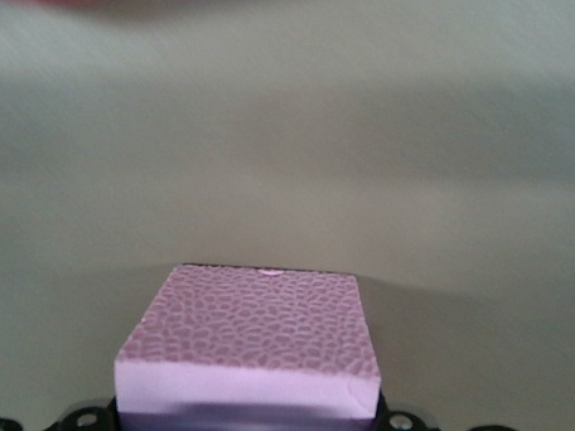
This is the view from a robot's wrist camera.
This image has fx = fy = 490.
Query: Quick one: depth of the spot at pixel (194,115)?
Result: It's 0.152 metres away.
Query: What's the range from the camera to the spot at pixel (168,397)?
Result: Roughly 0.108 metres from the viewpoint.
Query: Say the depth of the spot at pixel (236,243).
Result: It's 0.164 metres away.
